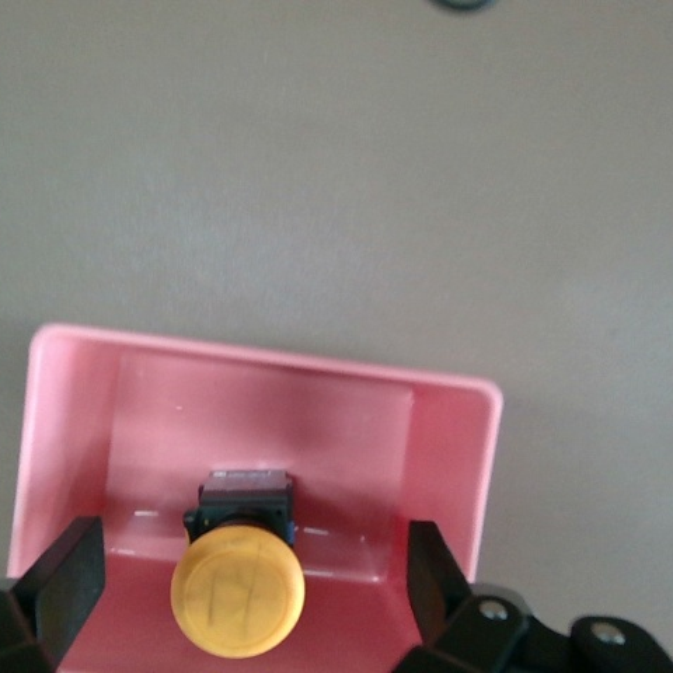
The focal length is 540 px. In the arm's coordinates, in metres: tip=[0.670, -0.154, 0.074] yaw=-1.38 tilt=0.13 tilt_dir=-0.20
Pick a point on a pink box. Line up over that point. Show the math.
Pink box: pixel (446, 447)
Going straight down, the gripper lands at: (260, 536)
Gap right in the image ≈ 0.070 m
Gap up in the image ≈ 0.017 m
Image right, in the arm's axes = (cos(yaw), sin(yaw)) = (cos(-1.38), sin(-1.38)) = (0.190, -0.982)
Image up, in the arm's axes = (-sin(yaw), cos(yaw)) = (0.982, 0.190)
Move = gap right * image right + gap up * image up = 0.070 * (0.190, -0.982) + 0.017 * (0.982, 0.190) = (0.030, -0.066) m
Target = tip + move = (0.670, -0.154) + (0.030, -0.066) = (0.700, -0.220) m
Length of the move = sqrt(0.030^2 + (-0.066)^2) = 0.072 m
Already lined up (within 0.02 m)? 0.072 >= 0.02, so no
